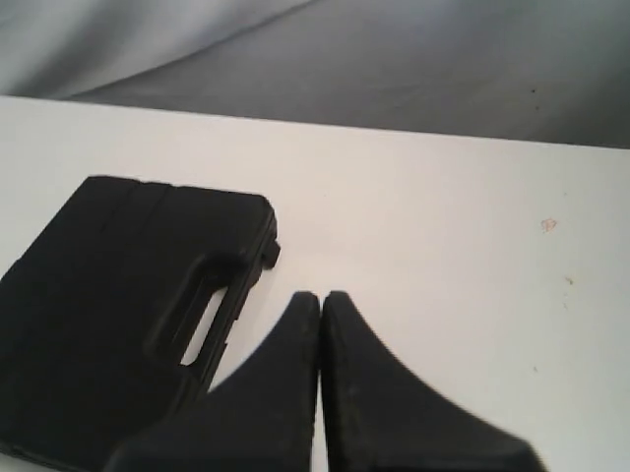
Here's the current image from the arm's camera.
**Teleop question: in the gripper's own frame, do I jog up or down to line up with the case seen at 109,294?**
down

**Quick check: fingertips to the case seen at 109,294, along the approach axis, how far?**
0.279 m

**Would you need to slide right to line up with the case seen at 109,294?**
no

